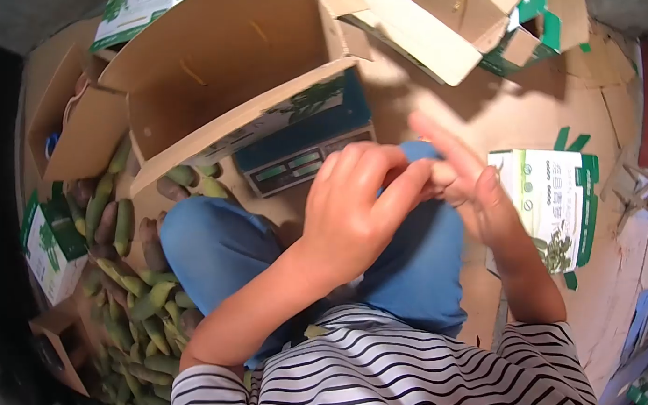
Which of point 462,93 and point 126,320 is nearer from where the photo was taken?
point 462,93

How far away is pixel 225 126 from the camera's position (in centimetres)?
32.6

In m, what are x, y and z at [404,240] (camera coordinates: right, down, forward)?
(0.091, 0.044, 0.318)

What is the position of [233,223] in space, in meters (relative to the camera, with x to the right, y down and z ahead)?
(-0.128, 0.029, 0.390)

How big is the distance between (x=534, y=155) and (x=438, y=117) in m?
0.281

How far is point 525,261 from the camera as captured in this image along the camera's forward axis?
0.217 metres

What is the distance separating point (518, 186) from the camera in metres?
0.584

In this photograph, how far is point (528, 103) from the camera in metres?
0.689

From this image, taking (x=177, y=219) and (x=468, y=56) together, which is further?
(x=468, y=56)

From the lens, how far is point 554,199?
0.580 meters

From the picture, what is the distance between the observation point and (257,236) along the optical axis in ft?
1.396

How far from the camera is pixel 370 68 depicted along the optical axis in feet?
2.333

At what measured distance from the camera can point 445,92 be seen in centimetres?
70.0

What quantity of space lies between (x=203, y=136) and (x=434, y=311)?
397mm

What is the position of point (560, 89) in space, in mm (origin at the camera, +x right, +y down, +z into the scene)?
(794, -389, 670)

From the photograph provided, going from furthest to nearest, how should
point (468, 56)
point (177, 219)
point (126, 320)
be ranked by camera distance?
point (126, 320) → point (468, 56) → point (177, 219)

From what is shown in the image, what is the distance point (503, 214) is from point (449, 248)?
14.2 centimetres

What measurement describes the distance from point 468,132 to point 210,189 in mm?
734

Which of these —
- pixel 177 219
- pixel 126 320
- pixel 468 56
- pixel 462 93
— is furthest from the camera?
pixel 126 320

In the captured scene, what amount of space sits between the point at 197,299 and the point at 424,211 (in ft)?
1.062

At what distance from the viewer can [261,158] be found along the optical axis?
66.0 cm

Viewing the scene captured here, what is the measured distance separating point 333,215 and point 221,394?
0.224 meters
